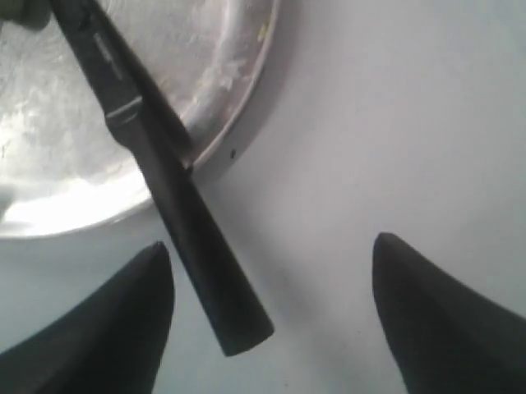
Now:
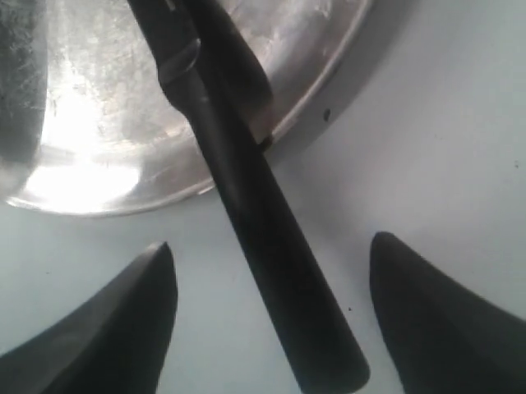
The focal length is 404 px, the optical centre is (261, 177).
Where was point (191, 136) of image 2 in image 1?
[130, 169]
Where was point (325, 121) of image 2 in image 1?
[232, 158]
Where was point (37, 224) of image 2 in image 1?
out of view
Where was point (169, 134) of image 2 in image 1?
[108, 170]
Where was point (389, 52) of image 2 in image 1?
[273, 112]
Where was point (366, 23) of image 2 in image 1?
[257, 94]
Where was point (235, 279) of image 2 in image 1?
hidden
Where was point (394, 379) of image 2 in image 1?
on the gripper
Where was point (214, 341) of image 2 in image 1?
hidden
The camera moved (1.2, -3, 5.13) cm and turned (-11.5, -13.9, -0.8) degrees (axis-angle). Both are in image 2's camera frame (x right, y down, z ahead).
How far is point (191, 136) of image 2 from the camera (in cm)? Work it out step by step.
Same point in image 1: (130, 169)
Lens distortion: small
Without the rotation = (130, 169) rotated by (11.5, 13.9, 0.8) degrees = (231, 87)
Shift in y = 87 - 136 = -49 px
Pixels from centre = 87 - 177 = -90 px
Depth = (focal length × move down - pixels from centre × move ahead) / shift = (404 × (-3) - (-90) × 5.13) / (-49) = (-1212 - (-461.7)) / (-49) = -750.3 / (-49) = 15.3 cm
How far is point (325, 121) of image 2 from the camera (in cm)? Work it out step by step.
Same point in image 1: (232, 158)
Lens distortion: small
Without the rotation = (232, 158) rotated by (11.5, 13.9, 0.8) degrees = (333, 74)
Shift in y = 74 - 121 = -47 px
Pixels from centre = 74 - 177 = -103 px
Depth = (focal length × move down - pixels from centre × move ahead) / shift = (404 × (-3) - (-103) × 5.13) / (-47) = (-1212 - (-528.39)) / (-47) = -683.61 / (-47) = 14.5 cm
